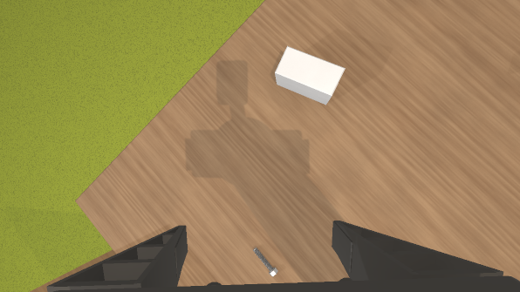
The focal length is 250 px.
Measured along the approach axis, the fingertips are short of the block by 146mm.
The fingertips lie closer to one of the spot at (508, 201) and the bolt: the bolt.
The up/down offset of the block from the tool axis, in the end effector's frame, is 98mm up.
The arm's lateral step to align the jaws with the block is 61mm to the right.
Taken left-right from the claw, the spot at (358, 95) is located 127mm to the right.
